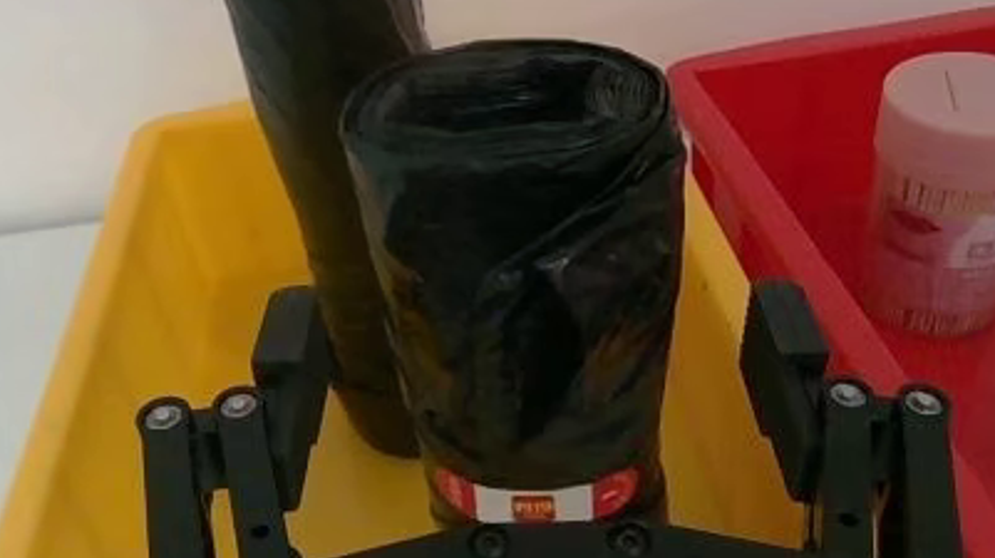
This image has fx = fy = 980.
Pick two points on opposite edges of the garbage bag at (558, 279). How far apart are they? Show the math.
Physical size: about 4.7 cm
Endpoints: (380, 288), (680, 274)
Size in the image = sqrt((680 - 380)^2 + (288 - 274)^2) = 300 px
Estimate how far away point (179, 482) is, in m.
0.125
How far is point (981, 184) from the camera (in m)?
0.300
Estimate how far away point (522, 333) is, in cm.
14.3
